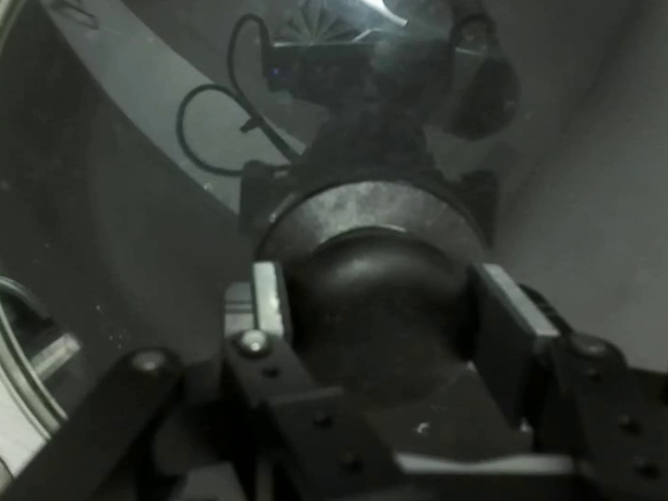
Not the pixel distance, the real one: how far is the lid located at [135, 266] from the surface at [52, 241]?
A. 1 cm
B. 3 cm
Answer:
B.
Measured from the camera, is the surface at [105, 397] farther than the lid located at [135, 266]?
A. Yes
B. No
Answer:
B.
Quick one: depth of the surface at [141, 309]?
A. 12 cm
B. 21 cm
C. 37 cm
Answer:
B.
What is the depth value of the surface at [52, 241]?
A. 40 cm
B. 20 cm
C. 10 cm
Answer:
B.
